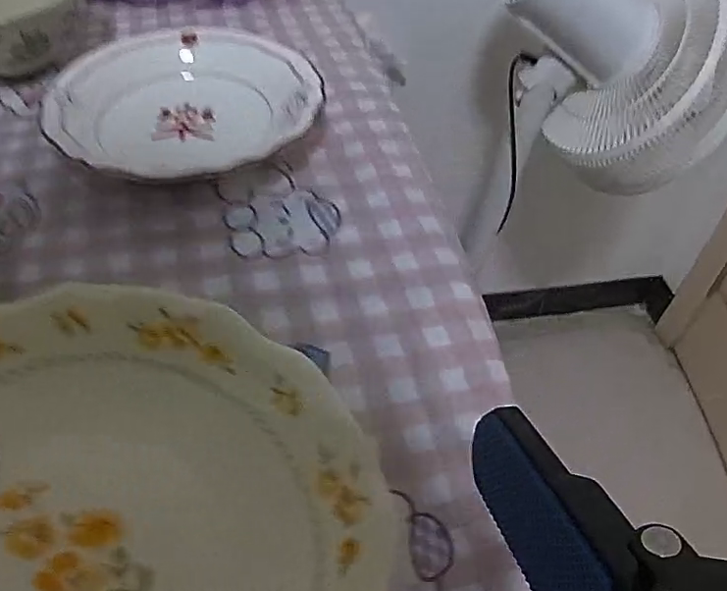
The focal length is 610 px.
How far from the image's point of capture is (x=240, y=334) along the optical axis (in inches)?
9.19

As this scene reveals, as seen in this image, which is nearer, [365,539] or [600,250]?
[365,539]

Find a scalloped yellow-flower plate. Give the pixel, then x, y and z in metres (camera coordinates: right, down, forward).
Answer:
(138, 552), at (-0.077, 0.096, 0.197)

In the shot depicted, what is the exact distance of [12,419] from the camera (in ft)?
0.699

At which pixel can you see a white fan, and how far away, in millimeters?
(621, 80), 550 millimeters

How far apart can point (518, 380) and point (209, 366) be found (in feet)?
3.429

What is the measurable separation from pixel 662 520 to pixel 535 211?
65.1 cm

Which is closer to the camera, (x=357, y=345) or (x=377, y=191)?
(x=357, y=345)

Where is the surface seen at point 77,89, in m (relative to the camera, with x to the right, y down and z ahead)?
(-0.184, -0.135, 0.347)

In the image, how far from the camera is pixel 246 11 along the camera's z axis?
49.6cm

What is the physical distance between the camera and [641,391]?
1207 millimetres

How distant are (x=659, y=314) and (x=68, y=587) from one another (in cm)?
138.4

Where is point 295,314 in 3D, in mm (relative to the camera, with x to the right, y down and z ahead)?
(-32, 9, 286)

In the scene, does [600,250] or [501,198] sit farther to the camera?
[600,250]

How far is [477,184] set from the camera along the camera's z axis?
3.019 feet

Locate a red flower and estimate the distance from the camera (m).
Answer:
[183,120], 0.368 m

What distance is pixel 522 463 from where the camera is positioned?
4.03 inches

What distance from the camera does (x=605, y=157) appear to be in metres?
0.556

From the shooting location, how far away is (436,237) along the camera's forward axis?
33.2 centimetres

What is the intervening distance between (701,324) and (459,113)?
2.505ft
